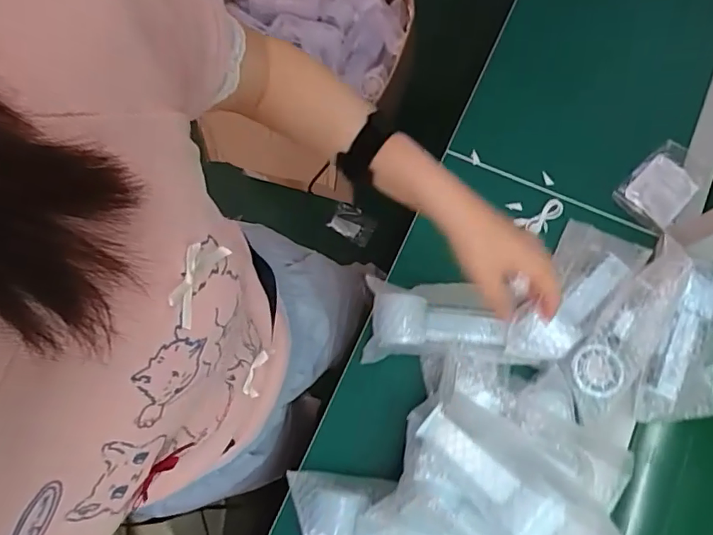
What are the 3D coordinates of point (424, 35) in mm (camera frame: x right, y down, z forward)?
(246, -836, 1775)

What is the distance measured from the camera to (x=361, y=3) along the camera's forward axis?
1132 millimetres

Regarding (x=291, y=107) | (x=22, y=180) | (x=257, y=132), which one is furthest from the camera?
(x=257, y=132)

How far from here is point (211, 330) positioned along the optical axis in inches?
10.98

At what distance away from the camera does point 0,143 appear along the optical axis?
0.549ft

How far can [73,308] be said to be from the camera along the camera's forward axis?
182 millimetres

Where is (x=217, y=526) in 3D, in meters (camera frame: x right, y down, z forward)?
(-0.244, 0.460, 0.902)

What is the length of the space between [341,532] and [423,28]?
1719mm

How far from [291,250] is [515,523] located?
1.156 ft

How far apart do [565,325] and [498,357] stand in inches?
3.29

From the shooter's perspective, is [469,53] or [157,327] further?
[469,53]

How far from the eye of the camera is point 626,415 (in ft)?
1.787

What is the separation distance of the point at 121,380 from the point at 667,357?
0.546 meters

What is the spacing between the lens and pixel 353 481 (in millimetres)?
543

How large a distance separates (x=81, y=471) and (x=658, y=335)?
0.530 metres

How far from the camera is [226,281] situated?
282 mm

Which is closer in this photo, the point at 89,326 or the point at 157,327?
the point at 89,326

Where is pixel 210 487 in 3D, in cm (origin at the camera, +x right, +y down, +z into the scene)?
(-14.0, 21.3, 49.4)

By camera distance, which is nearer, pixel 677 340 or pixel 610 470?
pixel 610 470

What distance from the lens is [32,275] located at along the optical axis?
0.587ft

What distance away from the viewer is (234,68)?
29.0cm

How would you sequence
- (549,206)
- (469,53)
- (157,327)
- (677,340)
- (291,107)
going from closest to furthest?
(157,327) → (291,107) → (677,340) → (549,206) → (469,53)
